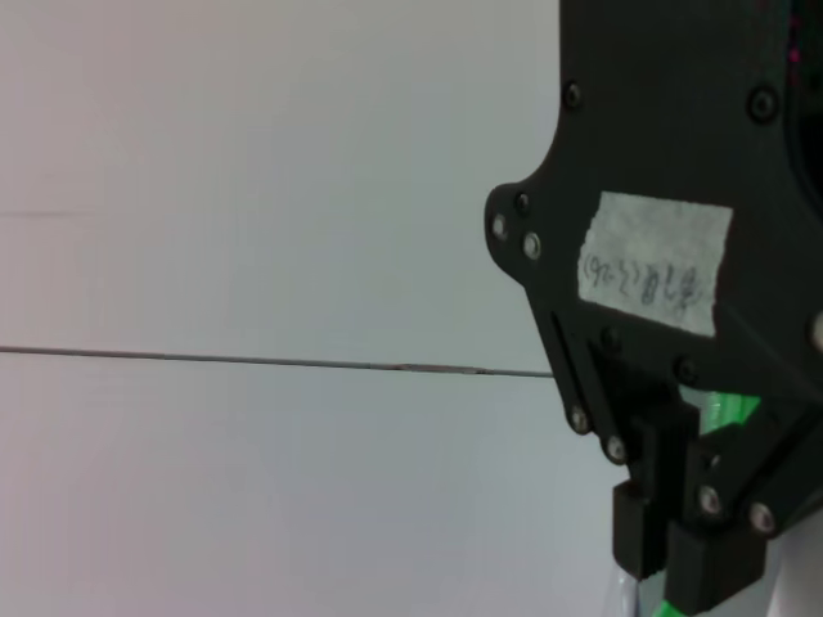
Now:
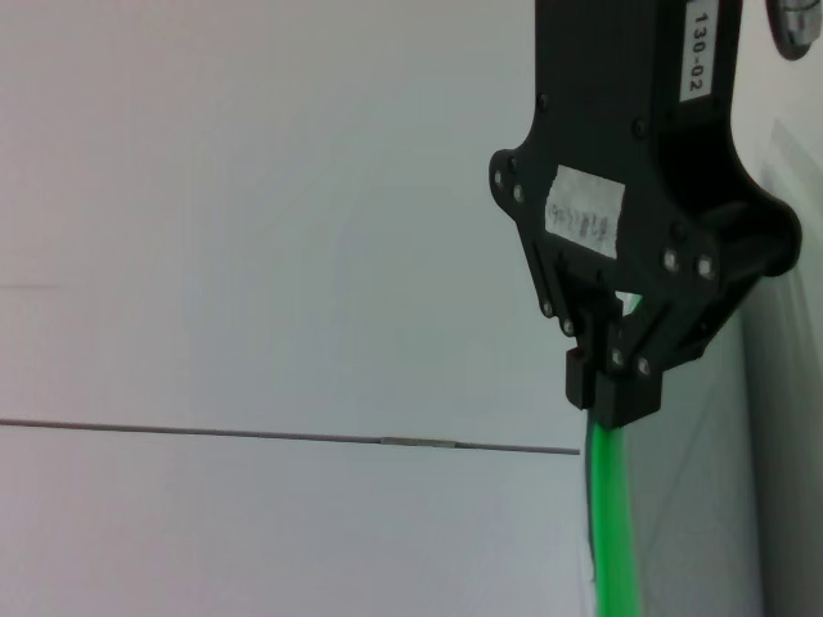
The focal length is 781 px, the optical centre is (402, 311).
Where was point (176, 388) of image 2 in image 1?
[197, 315]
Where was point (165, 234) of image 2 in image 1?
[180, 157]
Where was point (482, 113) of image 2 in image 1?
[507, 25]
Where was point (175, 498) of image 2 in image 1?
[199, 423]
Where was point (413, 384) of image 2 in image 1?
[436, 310]
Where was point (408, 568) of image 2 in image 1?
[433, 492]
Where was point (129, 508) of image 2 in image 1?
[153, 434]
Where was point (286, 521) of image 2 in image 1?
[310, 446]
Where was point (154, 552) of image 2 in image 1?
[180, 476]
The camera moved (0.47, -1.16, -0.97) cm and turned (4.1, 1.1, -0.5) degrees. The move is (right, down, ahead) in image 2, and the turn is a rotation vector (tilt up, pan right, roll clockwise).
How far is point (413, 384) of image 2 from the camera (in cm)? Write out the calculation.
Match in image 1: (436, 310)
Lens distortion: small
Without the rotation = (436, 310) rotated by (-4.1, -1.1, 0.5) degrees = (421, 366)
Shift in y = 366 - 384 = -18 px
Pixels from centre = 366 - 311 = 55 px
Depth = (focal length * move down - pixels from centre * move ahead) / shift = (781 * (-1.16) - 55 * (-0.97)) / (-18) = (-905.96 - (-53.35)) / (-18) = -852.61 / (-18) = 47.4 cm
